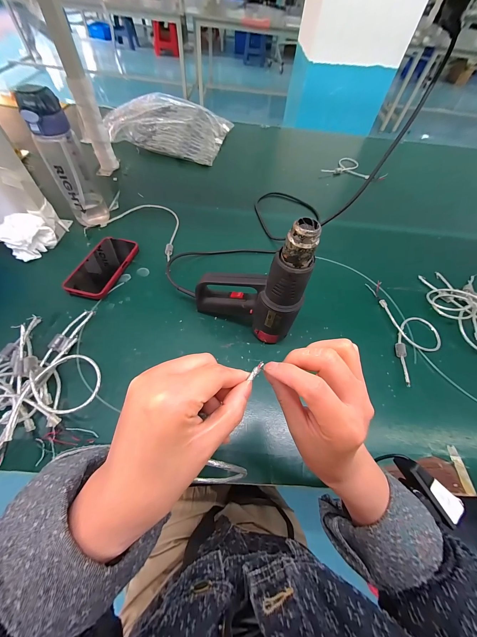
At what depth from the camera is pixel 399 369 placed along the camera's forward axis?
1.364 feet

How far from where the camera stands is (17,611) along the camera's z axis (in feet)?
0.409

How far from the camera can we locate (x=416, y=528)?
20.6cm

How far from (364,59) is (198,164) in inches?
48.99

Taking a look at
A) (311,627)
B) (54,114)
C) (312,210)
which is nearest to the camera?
(311,627)

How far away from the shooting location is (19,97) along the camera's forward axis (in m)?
0.374

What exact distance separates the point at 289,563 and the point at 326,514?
0.237ft

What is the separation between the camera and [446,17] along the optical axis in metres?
0.332

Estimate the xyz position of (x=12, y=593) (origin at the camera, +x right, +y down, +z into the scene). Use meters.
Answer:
(-0.124, 0.150, 0.126)

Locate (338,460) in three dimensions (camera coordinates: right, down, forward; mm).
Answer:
(72, 102, 166)

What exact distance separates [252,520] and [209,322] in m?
0.355

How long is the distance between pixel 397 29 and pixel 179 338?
1803 millimetres

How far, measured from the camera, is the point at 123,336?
1.358 ft

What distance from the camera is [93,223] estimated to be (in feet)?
1.819

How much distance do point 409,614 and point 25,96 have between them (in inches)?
32.08

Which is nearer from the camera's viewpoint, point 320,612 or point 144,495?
point 144,495

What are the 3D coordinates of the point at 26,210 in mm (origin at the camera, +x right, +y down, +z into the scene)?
(-434, -221, 473)

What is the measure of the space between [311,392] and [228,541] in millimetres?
370

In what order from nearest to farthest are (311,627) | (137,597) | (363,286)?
(311,627), (137,597), (363,286)

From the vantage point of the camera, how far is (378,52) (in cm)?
118.1

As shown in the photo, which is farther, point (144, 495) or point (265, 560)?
point (265, 560)

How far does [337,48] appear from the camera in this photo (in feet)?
3.886
